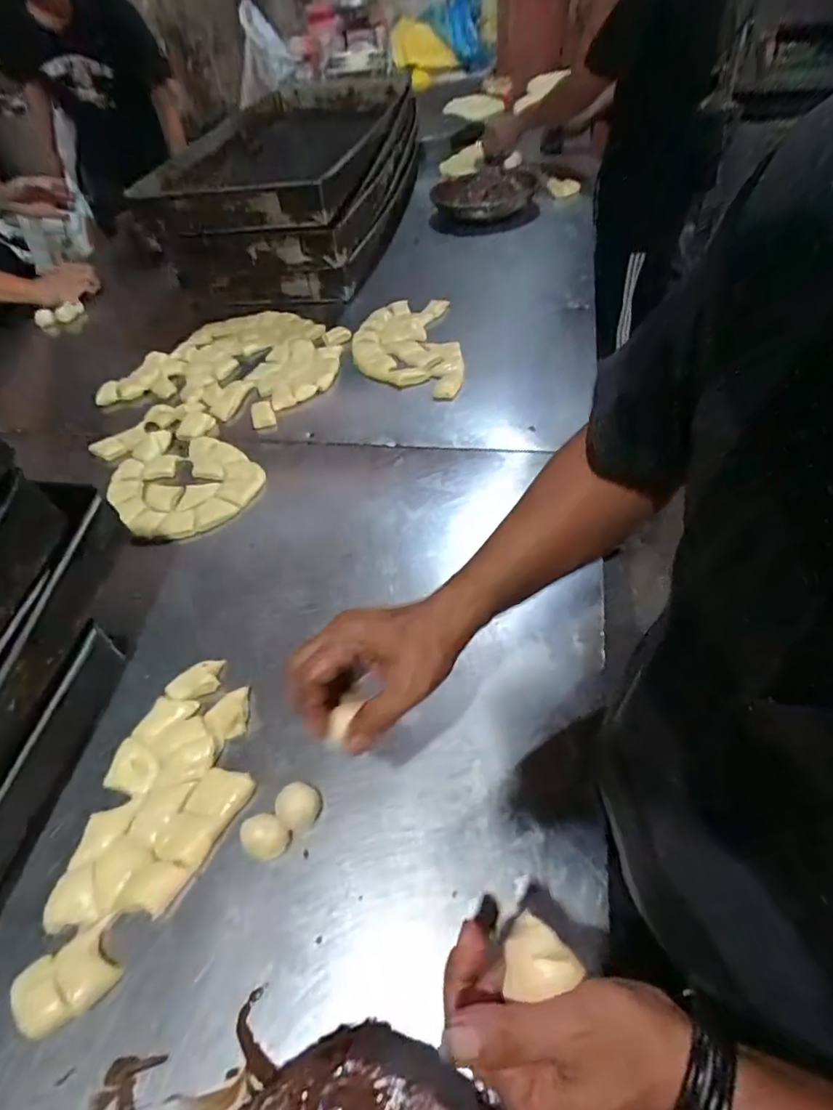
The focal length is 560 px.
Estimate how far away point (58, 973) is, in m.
0.398
